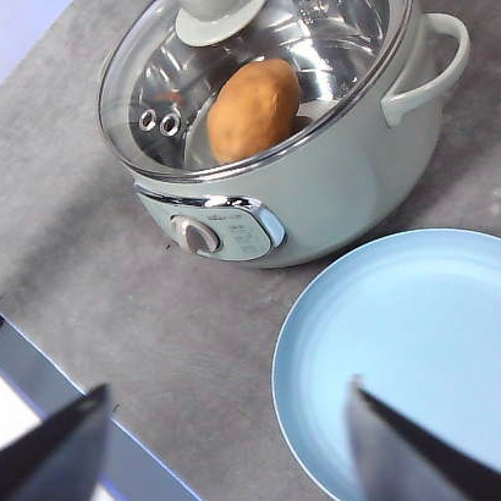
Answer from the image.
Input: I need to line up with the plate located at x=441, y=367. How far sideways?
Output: 14.1 cm to the right.
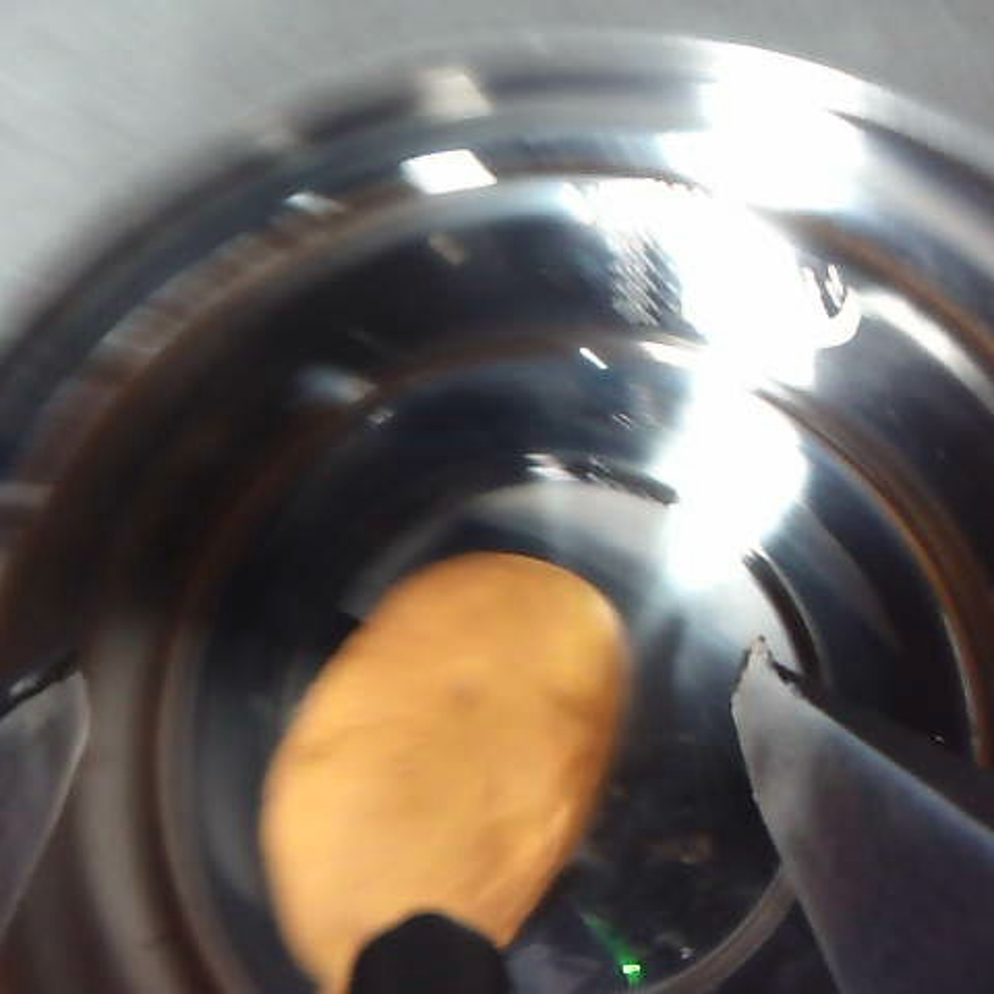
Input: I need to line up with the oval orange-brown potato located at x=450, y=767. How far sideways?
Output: 0.7 cm to the right.
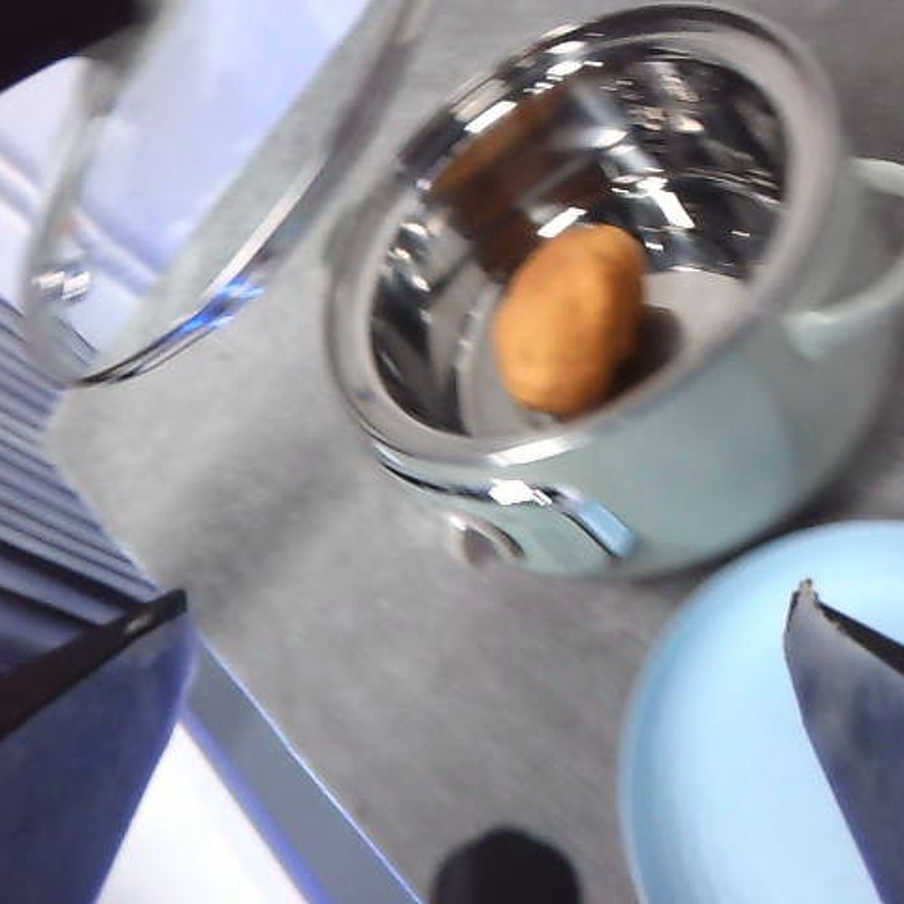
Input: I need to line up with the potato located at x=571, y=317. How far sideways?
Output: 3.5 cm to the right.
